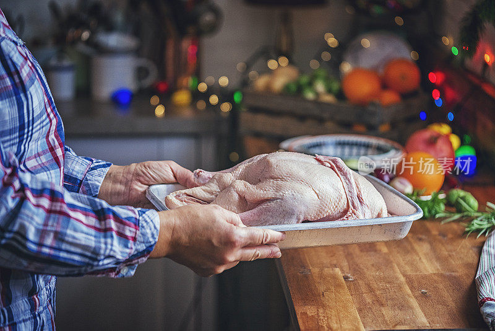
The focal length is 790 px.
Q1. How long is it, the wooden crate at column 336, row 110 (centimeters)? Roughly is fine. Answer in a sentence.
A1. In real life, the wooden crate at column 336, row 110 is about 36 centimeters long.

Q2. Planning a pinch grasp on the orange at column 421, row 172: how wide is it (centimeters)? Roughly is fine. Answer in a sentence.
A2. To fit around the orange at column 421, row 172, the fingers should spread 7 centimeters.

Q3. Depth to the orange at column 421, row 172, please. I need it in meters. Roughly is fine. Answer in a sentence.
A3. The z-distance from the camera to the orange at column 421, row 172 is 1.25 meters.

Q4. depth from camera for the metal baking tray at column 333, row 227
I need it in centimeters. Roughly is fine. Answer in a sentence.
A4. From where the picture was taken, the metal baking tray at column 333, row 227 is about 96 centimeters away.

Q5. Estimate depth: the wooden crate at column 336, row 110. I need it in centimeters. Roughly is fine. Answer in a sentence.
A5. In this image, the depth of the wooden crate at column 336, row 110 is roughly 157 centimeters.

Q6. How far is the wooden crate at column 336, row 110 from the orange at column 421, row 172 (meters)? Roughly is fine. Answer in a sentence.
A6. The wooden crate at column 336, row 110 and the orange at column 421, row 172 are 0.36 meters apart.

